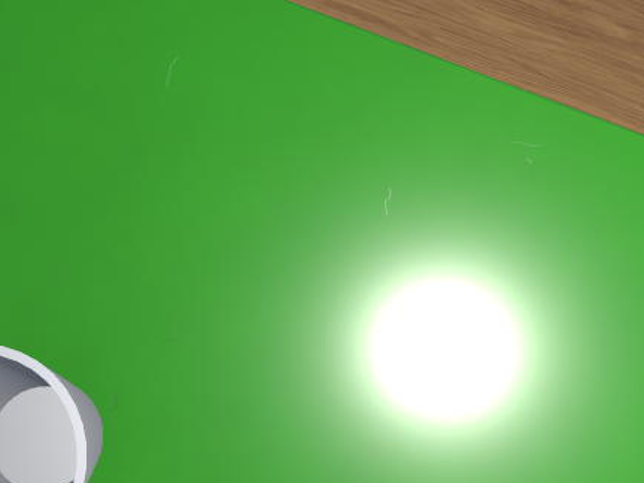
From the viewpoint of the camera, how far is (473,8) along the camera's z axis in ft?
3.493

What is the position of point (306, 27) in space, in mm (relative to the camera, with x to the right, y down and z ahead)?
(-8, -104, 379)

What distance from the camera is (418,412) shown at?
0.353 metres

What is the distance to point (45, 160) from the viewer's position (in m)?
0.352

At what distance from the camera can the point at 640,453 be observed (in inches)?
14.24

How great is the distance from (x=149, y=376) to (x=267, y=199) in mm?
96

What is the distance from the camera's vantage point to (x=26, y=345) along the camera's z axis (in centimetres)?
33.6

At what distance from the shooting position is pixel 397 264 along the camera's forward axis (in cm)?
36.4

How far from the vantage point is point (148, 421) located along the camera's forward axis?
337mm

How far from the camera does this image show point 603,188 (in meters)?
0.383

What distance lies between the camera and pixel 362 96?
0.376 m

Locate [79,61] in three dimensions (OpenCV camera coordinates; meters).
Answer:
(-0.115, -0.086, 0.362)

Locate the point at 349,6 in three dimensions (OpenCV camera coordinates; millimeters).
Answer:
(37, -314, 1044)
